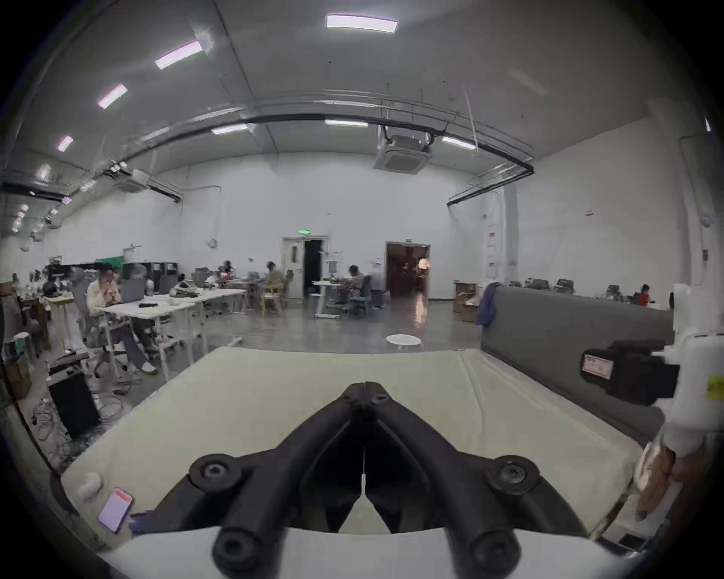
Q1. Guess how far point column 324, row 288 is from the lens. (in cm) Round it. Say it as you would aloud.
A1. four hundred fifty-five centimetres

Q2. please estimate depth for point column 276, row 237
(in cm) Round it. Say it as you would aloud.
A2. six hundred seventy-two centimetres

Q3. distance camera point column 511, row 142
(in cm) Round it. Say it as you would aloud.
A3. three hundred eighty-five centimetres

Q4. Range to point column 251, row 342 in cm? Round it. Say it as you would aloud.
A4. two hundred seventy-five centimetres

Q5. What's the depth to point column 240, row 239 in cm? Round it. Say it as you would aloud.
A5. six hundred fifty-three centimetres

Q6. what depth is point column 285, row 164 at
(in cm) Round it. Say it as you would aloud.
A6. six hundred forty-nine centimetres

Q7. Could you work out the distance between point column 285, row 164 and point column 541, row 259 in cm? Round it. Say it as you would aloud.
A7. nine hundred forty-three centimetres

